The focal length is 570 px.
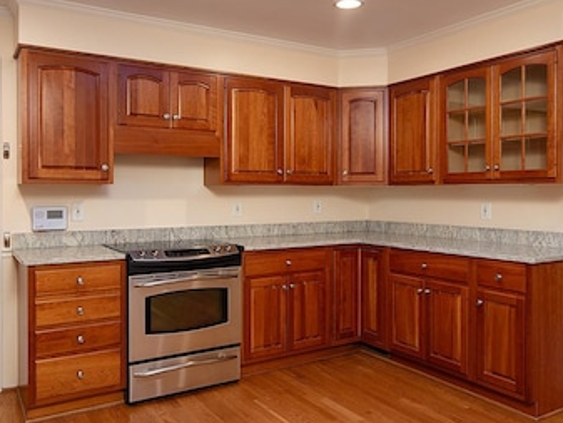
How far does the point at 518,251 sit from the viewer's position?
348cm

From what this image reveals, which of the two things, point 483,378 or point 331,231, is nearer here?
point 483,378

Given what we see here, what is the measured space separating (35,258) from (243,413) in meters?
1.52

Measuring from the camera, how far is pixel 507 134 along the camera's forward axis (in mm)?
3691

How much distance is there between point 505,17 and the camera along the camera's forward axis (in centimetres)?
371

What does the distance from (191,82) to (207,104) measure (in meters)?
0.18

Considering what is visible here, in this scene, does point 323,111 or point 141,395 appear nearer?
point 141,395

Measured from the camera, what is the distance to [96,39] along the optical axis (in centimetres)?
368

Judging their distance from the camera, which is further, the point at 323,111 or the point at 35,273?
the point at 323,111

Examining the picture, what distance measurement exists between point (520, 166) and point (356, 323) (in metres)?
1.73

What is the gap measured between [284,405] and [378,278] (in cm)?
135

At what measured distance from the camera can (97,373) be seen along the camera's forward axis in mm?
3327

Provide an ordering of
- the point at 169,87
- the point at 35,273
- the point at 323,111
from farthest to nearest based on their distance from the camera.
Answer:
the point at 323,111, the point at 169,87, the point at 35,273

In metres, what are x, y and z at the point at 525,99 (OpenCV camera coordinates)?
(1.52, -0.69, 3.56)

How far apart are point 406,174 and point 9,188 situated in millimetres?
2817

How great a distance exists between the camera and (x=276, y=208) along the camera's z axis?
473cm

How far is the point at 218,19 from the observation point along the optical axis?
3.93 meters

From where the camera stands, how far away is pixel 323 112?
4636 mm

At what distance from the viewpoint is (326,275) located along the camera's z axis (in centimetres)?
430

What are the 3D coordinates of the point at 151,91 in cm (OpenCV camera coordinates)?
(-87, -79, 384)

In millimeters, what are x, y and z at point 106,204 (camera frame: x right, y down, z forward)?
(-1211, -40, 3945)

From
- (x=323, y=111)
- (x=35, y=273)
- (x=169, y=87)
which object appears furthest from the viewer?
(x=323, y=111)

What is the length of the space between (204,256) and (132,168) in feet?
2.99
